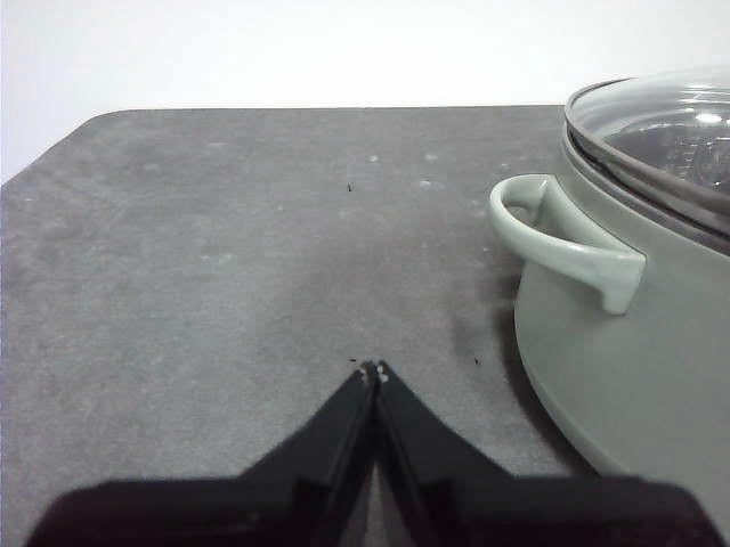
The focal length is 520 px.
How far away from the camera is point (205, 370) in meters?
0.301

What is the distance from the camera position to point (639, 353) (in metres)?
0.187

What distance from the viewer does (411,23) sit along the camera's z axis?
69.1cm

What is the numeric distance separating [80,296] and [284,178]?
0.775 ft

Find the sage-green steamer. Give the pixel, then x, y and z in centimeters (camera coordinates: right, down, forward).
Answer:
[638,376], at (9.6, 3.7, 19.0)

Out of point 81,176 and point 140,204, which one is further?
point 81,176

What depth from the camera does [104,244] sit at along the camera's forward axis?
0.420m

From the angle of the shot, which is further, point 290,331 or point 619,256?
point 290,331

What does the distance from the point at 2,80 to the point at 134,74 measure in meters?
0.174

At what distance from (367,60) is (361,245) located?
1.312ft

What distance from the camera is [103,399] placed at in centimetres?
28.2

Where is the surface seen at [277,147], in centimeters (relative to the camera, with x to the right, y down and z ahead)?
(-11.3, -14.9, 61.0)

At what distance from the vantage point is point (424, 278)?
382 mm

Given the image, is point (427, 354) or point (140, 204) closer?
point (427, 354)

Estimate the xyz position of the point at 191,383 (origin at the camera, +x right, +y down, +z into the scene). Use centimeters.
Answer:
(-10.3, 6.1, 29.2)

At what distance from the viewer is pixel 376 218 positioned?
1.516ft

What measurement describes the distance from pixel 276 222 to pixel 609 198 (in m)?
0.313

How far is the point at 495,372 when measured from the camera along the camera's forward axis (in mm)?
302
